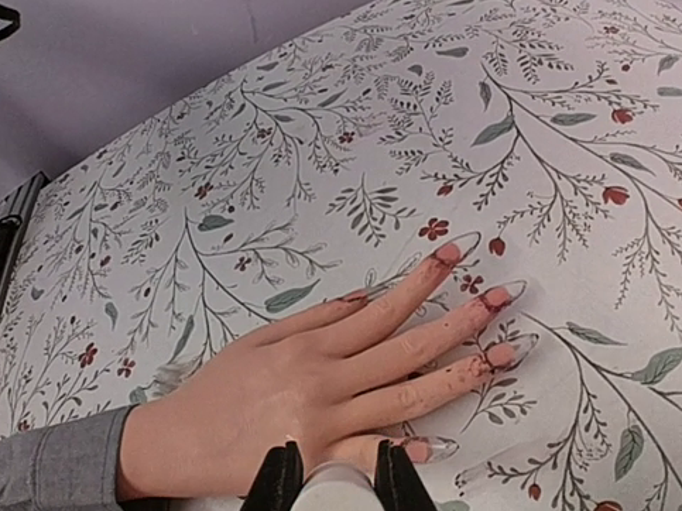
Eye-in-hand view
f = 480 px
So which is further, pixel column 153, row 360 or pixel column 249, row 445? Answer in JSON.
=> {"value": "pixel column 153, row 360"}
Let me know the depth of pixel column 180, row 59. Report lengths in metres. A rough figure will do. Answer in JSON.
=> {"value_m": 0.58}
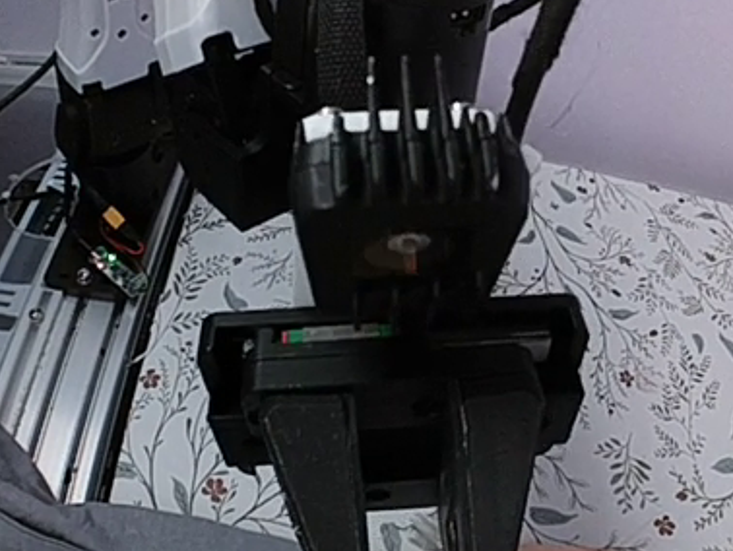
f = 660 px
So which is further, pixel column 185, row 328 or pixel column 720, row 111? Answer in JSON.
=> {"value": "pixel column 720, row 111"}
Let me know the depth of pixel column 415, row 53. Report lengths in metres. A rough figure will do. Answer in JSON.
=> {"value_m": 0.18}
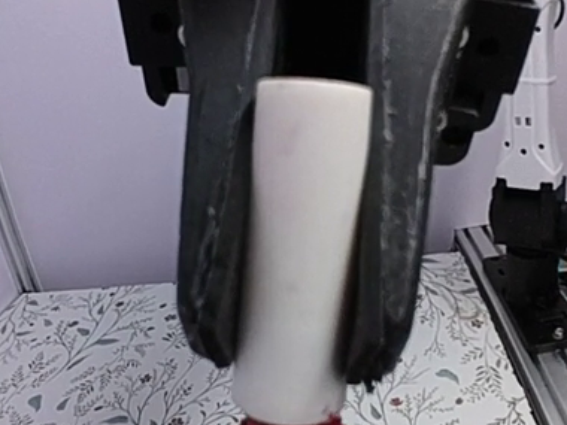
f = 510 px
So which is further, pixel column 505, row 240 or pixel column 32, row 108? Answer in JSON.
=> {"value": "pixel column 32, row 108"}
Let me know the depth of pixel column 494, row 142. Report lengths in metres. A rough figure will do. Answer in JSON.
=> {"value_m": 0.69}
